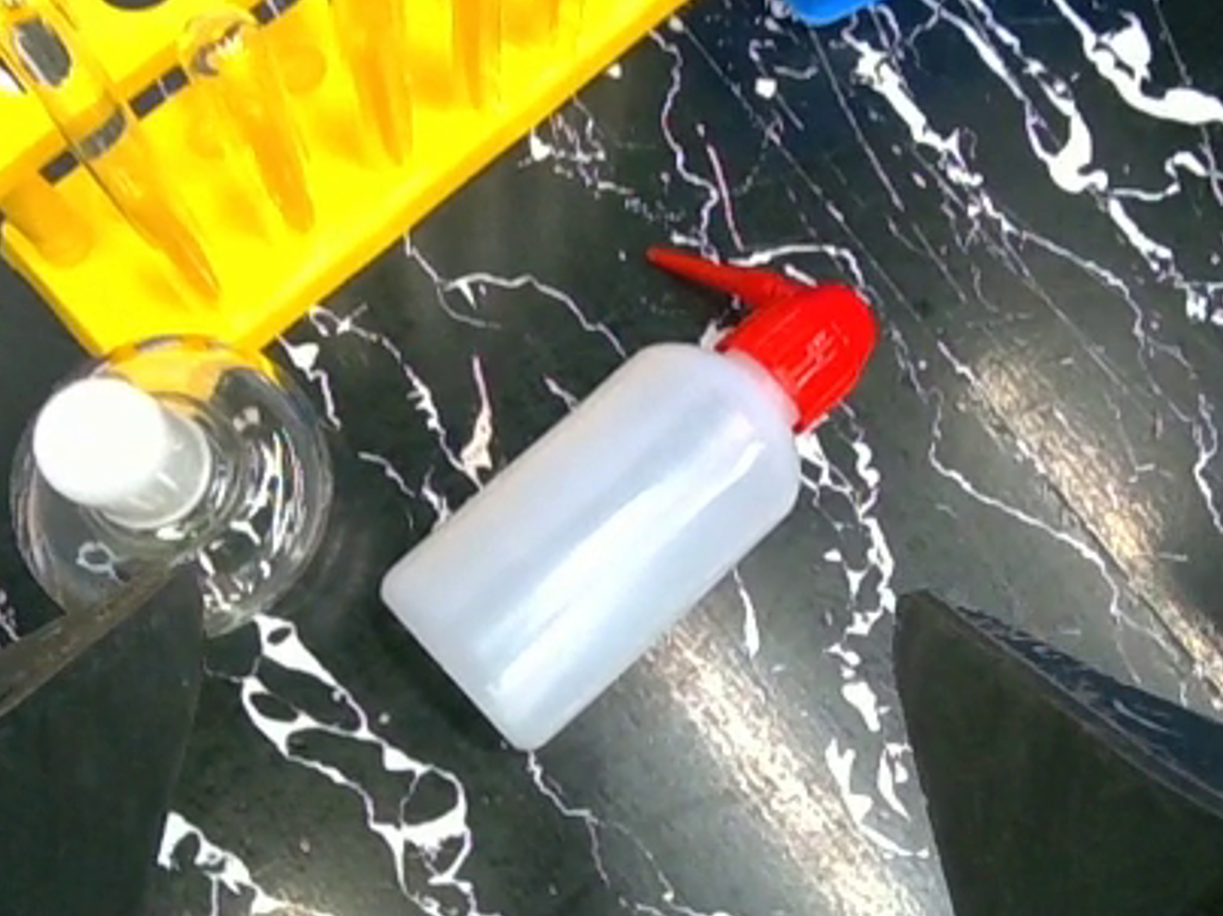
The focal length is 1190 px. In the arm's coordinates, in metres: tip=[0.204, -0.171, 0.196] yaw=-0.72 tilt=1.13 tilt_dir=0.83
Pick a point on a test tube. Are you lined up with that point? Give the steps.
Test tube: pixel (223, 56)
Spot straight below the gripper: (530, 685)
Gap right in the image ≈ -0.071 m
Gap up in the image ≈ 0.129 m
Image right, in the arm's axes = (cos(yaw), sin(yaw)) = (cos(-0.72), sin(-0.72)) = (0.752, -0.659)
Image up, in the arm's axes = (-sin(yaw), cos(yaw)) = (0.659, 0.752)
Move = gap right × image right + gap up × image up = -0.071 × (0.752, -0.659) + 0.129 × (0.659, 0.752) = (0.032, 0.144) m
New position = tip + move = (0.204, -0.171) + (0.032, 0.144) = (0.236, -0.027) m
Length of the move = √(0.032² + 0.144²) = 0.148 m
Lined up (within 0.02 m)? 0.148 ≥ 0.02, so no
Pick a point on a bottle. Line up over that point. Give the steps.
Bottle: pixel (635, 505)
Spot straight below the gripper: (530, 685)
Gap right in the image ≈ 0.025 m
Gap up in the image ≈ 0.043 m
Image right, in the arm's axes = (cos(yaw), sin(yaw)) = (cos(-0.72), sin(-0.72)) = (0.752, -0.659)
Image up, in the arm's axes = (-sin(yaw), cos(yaw)) = (0.659, 0.752)
Move = gap right × image right + gap up × image up = 0.025 × (0.752, -0.659) + 0.043 × (0.659, 0.752) = (0.047, 0.016) m
New position = tip + move = (0.204, -0.171) + (0.047, 0.016) = (0.251, -0.155) m
Length of the move = √(0.047² + 0.016²) = 0.050 m
Lined up already (within 0.02 m)? 0.050 ≥ 0.02, so no
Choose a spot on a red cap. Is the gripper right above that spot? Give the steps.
Red cap: pixel (811, 335)
Spot straight below the gripper: (530, 685)
Gap right in the image ≈ 0.072 m
Gap up in the image ≈ 0.092 m
Image right, in the arm's axes = (cos(yaw), sin(yaw)) = (cos(-0.72), sin(-0.72)) = (0.752, -0.659)
Image up, in the arm's axes = (-sin(yaw), cos(yaw)) = (0.659, 0.752)
Move = gap right × image right + gap up × image up = 0.072 × (0.752, -0.659) + 0.092 × (0.659, 0.752) = (0.115, 0.022) m
New position = tip + move = (0.204, -0.171) + (0.115, 0.022) = (0.319, -0.149) m
Length of the move = √(0.115² + 0.022²) = 0.117 m
Lined up (within 0.02 m)? 0.117 ≥ 0.02, so no
